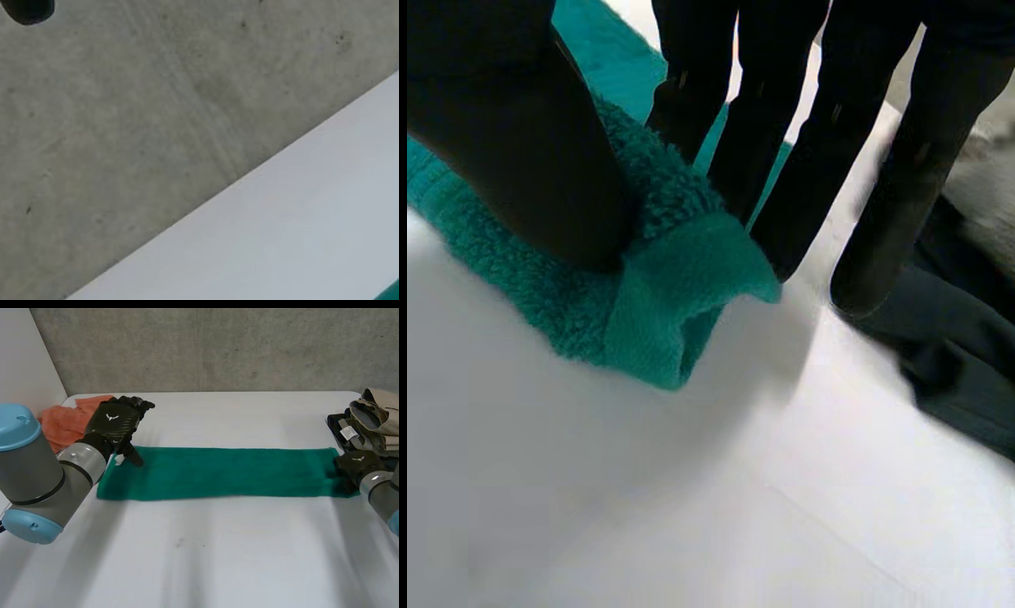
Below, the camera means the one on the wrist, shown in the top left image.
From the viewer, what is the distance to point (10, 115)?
0.597 metres

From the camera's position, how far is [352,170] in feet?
1.671

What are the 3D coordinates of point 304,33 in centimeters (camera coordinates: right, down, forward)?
(12.9, -14.3, 69.9)

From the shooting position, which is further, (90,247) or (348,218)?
(90,247)

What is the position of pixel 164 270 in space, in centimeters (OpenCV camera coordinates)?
(-3.1, 11.3, 54.3)

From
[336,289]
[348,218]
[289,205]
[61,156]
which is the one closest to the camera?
[336,289]

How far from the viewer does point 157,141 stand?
648 millimetres

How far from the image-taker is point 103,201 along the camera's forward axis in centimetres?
63.2

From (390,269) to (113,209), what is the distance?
0.361 metres

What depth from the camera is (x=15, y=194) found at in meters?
0.603

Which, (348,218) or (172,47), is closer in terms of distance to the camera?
(348,218)

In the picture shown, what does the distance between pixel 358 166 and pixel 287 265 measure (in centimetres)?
14.2

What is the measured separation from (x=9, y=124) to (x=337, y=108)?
38.7 cm

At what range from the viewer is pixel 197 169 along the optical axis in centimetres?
66.4

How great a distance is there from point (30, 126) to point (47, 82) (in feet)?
0.159

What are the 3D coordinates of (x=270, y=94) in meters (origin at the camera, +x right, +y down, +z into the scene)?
(0.086, -0.066, 0.690)

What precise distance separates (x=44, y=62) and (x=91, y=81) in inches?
1.97

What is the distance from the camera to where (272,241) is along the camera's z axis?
0.470 m

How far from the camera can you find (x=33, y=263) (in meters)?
0.612

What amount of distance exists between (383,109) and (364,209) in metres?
0.233

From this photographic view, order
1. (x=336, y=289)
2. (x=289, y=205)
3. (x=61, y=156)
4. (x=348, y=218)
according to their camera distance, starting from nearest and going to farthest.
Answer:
(x=336, y=289)
(x=348, y=218)
(x=289, y=205)
(x=61, y=156)

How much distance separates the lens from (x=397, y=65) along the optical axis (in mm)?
747
